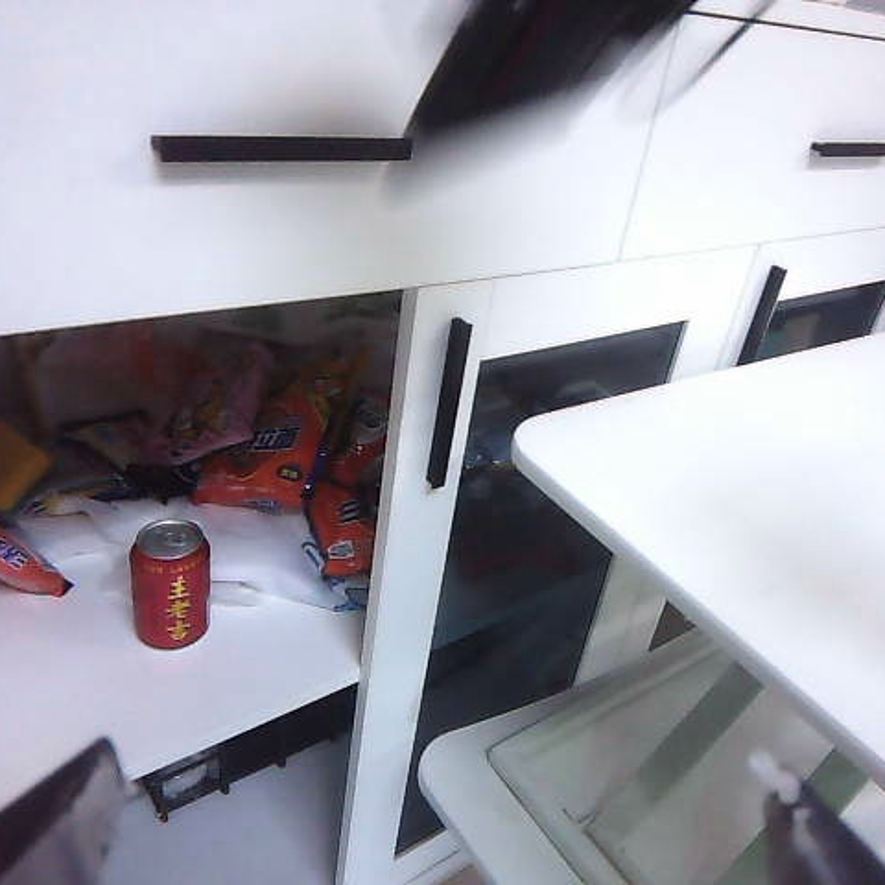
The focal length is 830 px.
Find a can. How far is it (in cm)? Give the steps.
Pixel: (170, 583)
Opposite edges: (170, 520), (170, 649)
Size in pixels = 649 − 520 = 129 px
Physical size ≈ 12.1 cm
Distance from the camera = focal length × physical size / size in pixels = 830 × 12.1 / 129 = 77.9 cm
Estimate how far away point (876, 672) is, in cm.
49.6
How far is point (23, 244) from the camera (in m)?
0.41
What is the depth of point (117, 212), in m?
0.43
